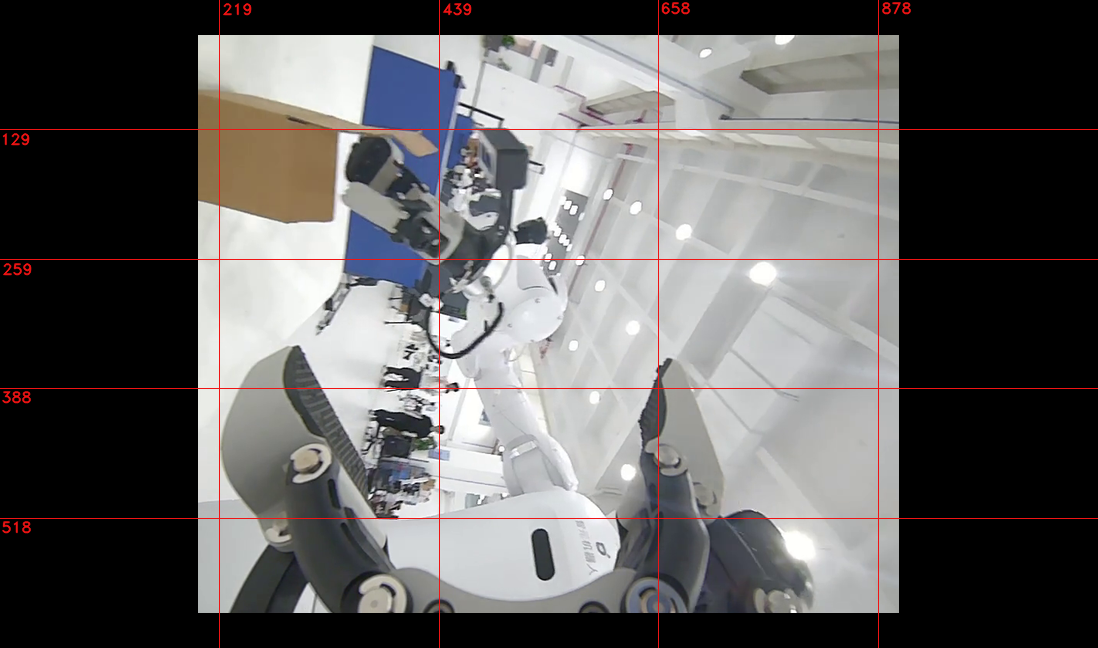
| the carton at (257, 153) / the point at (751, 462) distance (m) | 5.25 |
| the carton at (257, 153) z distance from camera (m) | 0.27 |
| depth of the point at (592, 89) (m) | 8.15 |
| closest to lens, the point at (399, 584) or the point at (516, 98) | point at (399, 584) |
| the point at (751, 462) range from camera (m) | 4.42 |
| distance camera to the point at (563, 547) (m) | 0.45 |
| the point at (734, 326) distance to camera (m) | 5.42 |
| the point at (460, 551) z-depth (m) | 0.44 |
